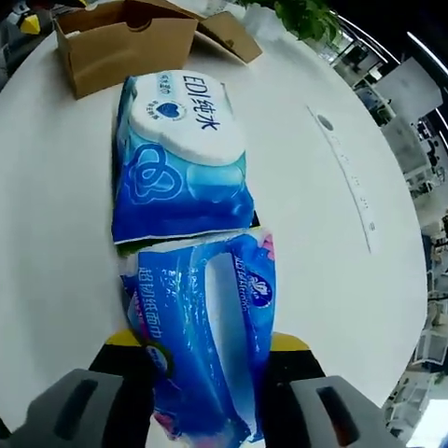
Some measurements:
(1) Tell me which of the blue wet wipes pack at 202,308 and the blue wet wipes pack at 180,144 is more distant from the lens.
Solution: blue wet wipes pack at 180,144
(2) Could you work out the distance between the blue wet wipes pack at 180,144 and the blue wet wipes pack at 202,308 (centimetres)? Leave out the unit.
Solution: 8.1
